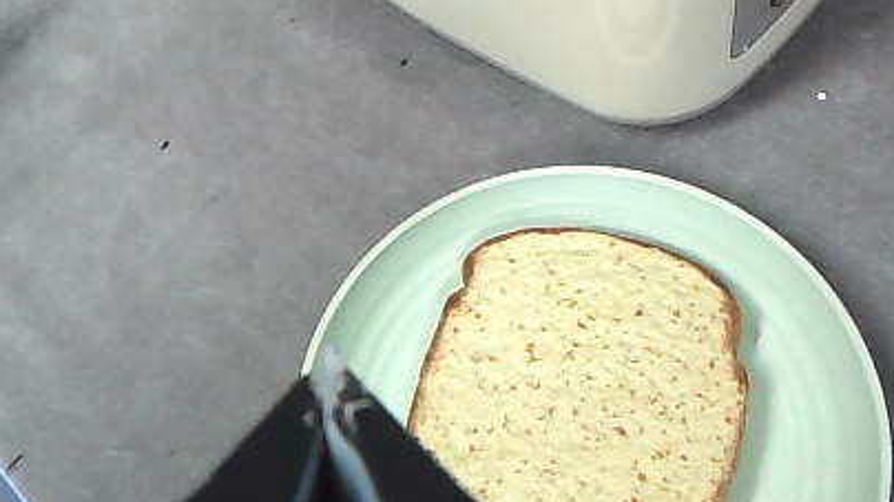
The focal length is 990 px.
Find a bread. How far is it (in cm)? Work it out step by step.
Location: (580, 396)
Opposite edges: (418, 382), (739, 436)
Apparent size = √((739 − 418)² + (436 − 382)²) = 326 px
True size ≈ 11.1 cm
Depth = focal length × true size ÷ apparent size = 990 × 11.1 ÷ 326 = 33.7 cm
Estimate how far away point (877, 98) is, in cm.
39.5
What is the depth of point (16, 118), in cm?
51.7
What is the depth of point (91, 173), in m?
0.488
